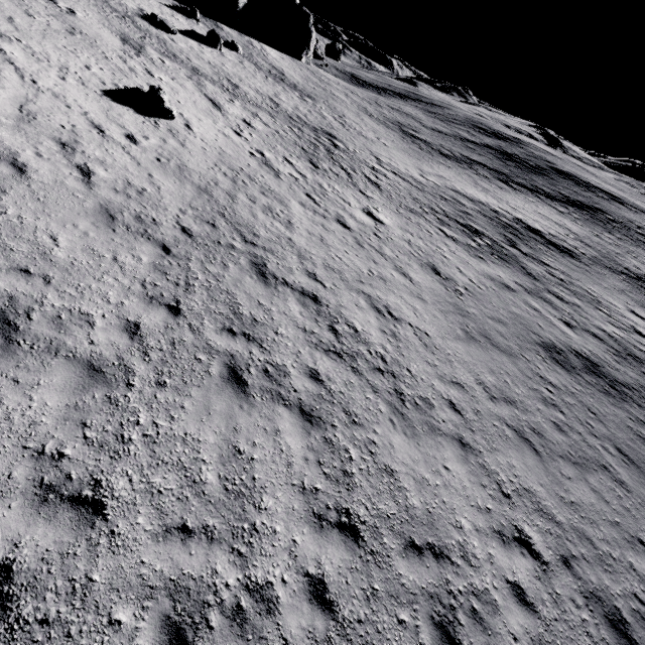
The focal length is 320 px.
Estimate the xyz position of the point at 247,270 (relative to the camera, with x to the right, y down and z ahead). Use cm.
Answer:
(-224, -155, 962)

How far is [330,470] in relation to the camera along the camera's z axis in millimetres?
6426

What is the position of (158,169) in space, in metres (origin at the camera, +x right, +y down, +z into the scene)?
(-5.71, -5.33, 11.25)

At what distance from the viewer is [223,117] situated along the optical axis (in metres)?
18.2

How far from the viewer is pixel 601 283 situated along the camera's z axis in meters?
22.9

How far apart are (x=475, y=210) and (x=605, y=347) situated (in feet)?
50.0

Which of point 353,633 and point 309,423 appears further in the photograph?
point 309,423

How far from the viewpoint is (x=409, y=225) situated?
18656mm

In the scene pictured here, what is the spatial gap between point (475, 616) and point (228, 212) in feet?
40.3

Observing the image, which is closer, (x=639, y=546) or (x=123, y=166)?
(x=639, y=546)

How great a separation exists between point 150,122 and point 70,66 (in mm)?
4123

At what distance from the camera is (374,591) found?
5289 mm

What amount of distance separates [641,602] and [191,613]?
9.26 m

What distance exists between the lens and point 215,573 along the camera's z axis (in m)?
4.64

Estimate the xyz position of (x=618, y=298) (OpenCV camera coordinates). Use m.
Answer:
(19.86, -1.59, 21.66)

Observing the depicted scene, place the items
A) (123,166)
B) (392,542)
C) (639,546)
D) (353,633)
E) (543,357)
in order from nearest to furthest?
(353,633), (392,542), (639,546), (123,166), (543,357)

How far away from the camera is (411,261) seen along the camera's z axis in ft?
49.7

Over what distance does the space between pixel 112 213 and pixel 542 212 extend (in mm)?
39365

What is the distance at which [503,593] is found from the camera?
605cm

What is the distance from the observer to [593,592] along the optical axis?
6.74 m

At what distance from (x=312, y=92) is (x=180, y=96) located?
2622cm

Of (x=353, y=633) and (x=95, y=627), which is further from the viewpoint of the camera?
(x=353, y=633)

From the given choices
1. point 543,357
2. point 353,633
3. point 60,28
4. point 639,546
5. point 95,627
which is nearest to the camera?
point 95,627
